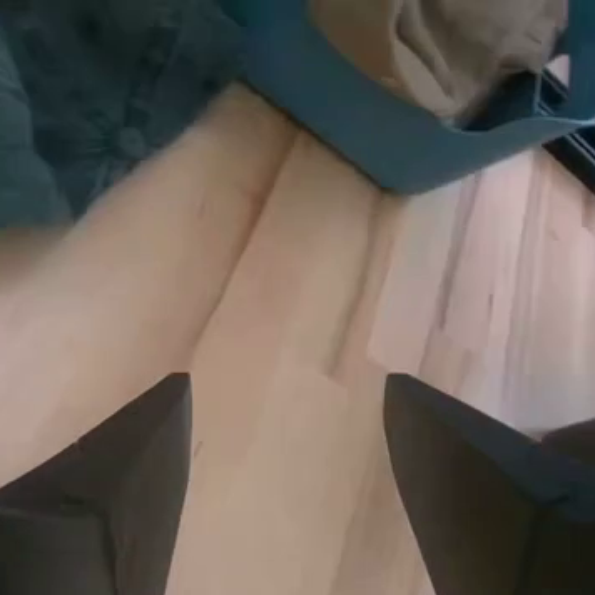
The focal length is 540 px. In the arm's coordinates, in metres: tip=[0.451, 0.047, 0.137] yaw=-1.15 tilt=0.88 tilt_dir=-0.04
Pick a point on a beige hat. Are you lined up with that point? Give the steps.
Beige hat: at (435, 47)
Spot straight below the gripper: (106, 466)
Gap right in the image ≈ 0.138 m
Gap up in the image ≈ 0.223 m
Image right, in the arm's axes = (cos(yaw), sin(yaw)) = (cos(-1.15), sin(-1.15)) = (0.408, -0.913)
Image up, in the arm's axes = (-sin(yaw), cos(yaw)) = (0.913, 0.408)
Move = gap right · image right + gap up · image up = 0.138 · (0.408, -0.913) + 0.223 · (0.913, 0.408) = (0.260, -0.035) m
Goal = tip + move = (0.451, 0.047) + (0.260, -0.035) = (0.711, 0.012) m
Length of the move = √(0.260² + (-0.035)²) = 0.262 m
Lined up (within 0.02 m)? 0.262 ≥ 0.02, so no
